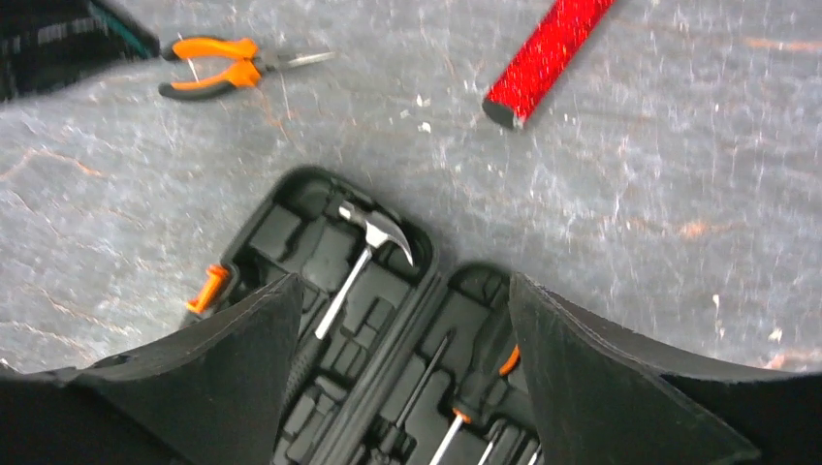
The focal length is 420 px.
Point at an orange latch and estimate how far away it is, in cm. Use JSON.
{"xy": [218, 273], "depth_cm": 31.4}
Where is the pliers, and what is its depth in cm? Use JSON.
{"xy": [258, 62], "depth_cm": 36.8}
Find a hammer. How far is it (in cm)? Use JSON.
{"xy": [384, 232], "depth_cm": 32.4}
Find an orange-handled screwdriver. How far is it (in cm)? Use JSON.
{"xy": [494, 357], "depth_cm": 29.4}
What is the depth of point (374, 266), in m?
0.32
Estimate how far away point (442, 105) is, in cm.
36.2
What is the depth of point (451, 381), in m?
0.31
